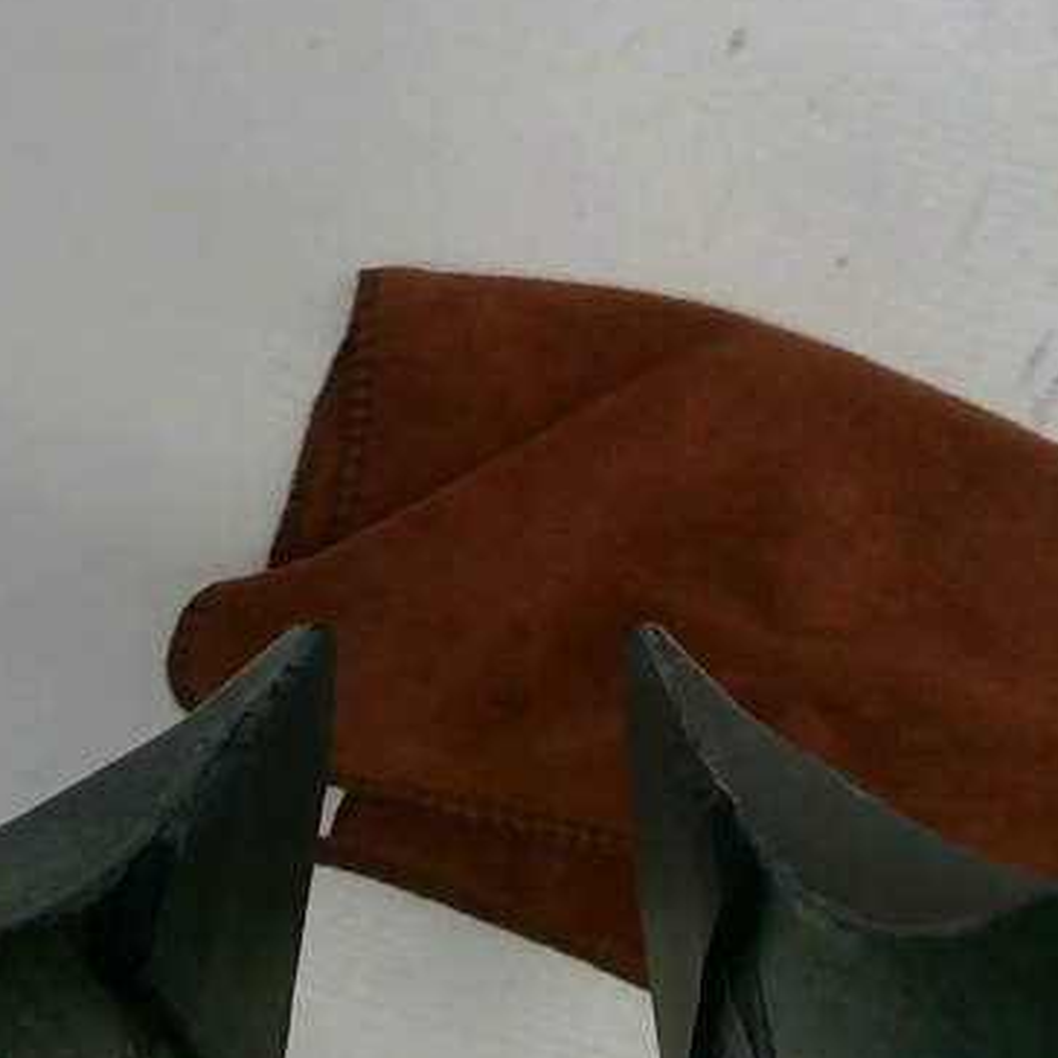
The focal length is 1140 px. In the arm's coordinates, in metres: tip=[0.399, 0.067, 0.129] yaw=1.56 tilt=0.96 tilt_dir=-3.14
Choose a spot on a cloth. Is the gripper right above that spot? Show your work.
Cloth: at (902, 591)
Spot straight below the gripper: (506, 617)
Gap right in the image: about 0.091 m
Gap up in the image: about 0.006 m
Image right, in the arm's axes = (cos(yaw), sin(yaw)) = (cos(1.56), sin(1.56)) = (0.011, 1.000)
Image up, in the arm's axes = (-sin(yaw), cos(yaw)) = (-1.000, 0.011)
Move = gap right * image right + gap up * image up = 0.091 * (0.011, 1.000) + 0.006 * (-1.000, 0.011) = (-0.005, 0.091) m
New position = tip + move = (0.399, 0.067) + (-0.005, 0.091) = (0.394, 0.158) m
Length of the move = sqrt((-0.005)^2 + 0.091^2) = 0.091 m
Lined up (within 0.02 m)? 0.091 >= 0.02, so no
